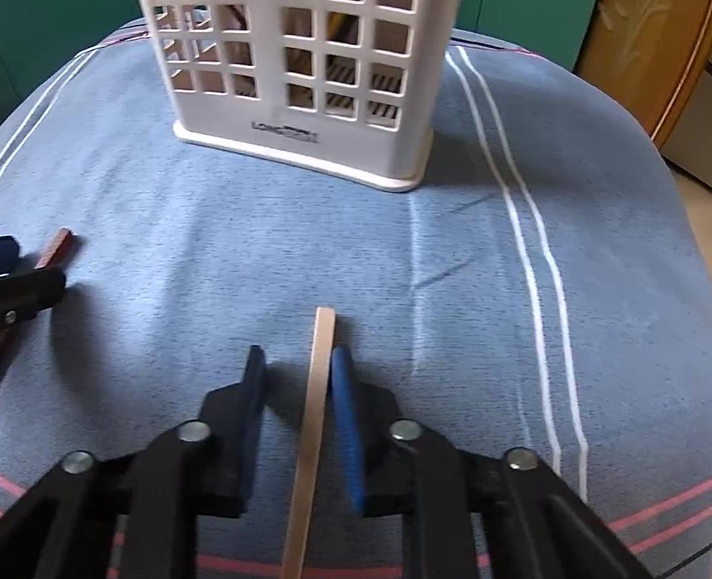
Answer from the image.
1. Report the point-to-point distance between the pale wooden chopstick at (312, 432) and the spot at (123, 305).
Around 8.8 centimetres.
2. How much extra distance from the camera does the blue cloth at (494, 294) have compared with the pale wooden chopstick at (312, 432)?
Around 3.6 centimetres.
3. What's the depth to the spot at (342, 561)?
Around 9.9 centimetres.
